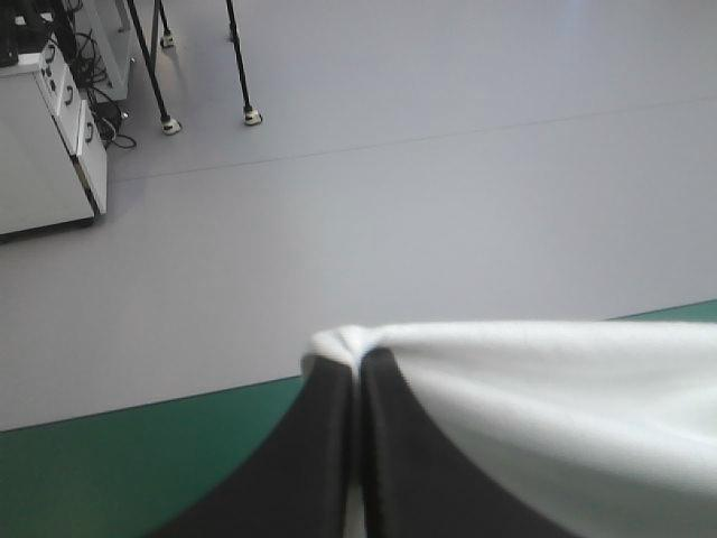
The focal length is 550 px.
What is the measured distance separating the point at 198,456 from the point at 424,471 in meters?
0.502

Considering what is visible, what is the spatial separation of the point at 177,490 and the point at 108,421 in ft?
0.365

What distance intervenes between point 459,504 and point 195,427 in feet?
1.735

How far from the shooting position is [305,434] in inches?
3.25

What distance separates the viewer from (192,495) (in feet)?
1.613

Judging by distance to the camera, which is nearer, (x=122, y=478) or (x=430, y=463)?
(x=430, y=463)

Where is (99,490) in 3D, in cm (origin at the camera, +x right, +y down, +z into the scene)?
(-22.7, 22.2, 49.9)

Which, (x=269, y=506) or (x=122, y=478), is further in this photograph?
(x=122, y=478)

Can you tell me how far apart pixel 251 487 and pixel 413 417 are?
0.029m

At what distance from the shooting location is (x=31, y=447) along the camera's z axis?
534 mm

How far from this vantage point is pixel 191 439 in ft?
1.747

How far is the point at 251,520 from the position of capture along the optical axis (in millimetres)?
61

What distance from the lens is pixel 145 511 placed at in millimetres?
483

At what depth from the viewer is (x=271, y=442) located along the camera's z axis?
81 mm

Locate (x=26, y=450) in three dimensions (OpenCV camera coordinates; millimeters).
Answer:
(-311, 198, 532)

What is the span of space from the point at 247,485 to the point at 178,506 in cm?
48.3

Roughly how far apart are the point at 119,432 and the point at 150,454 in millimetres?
45

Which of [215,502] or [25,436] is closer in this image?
[215,502]

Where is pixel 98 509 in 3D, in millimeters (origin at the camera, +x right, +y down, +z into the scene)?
(-222, 233, 486)

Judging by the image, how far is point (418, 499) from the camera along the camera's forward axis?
2.59 inches

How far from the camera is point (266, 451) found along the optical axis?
0.256 ft
